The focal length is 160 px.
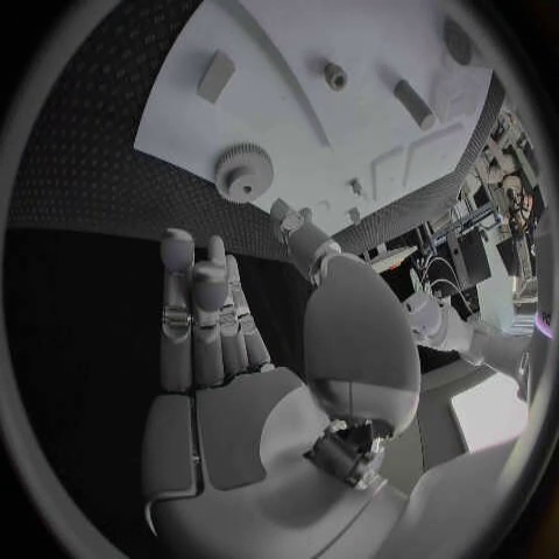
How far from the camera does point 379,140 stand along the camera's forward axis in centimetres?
13.3

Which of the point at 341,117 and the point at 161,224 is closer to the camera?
the point at 341,117

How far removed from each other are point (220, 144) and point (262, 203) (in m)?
0.096

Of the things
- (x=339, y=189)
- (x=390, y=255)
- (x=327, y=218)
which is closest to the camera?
(x=339, y=189)

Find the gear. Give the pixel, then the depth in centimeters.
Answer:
(242, 174), 13.0 centimeters

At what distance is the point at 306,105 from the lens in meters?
0.099

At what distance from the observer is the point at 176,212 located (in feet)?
0.550

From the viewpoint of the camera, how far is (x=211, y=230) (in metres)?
0.225

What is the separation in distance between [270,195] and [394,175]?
0.668 feet

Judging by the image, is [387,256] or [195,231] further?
[387,256]

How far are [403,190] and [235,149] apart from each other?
0.328 meters

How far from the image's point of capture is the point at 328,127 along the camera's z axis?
0.110 metres

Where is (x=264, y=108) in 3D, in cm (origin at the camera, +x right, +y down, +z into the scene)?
(-0.8, -10.8, 9.6)

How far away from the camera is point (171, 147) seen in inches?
3.83

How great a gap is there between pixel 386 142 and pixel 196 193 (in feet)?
0.772

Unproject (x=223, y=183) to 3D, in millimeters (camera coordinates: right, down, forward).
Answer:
(-52, -76, 140)

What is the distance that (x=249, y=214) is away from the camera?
22.5cm

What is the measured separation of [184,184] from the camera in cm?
14.0
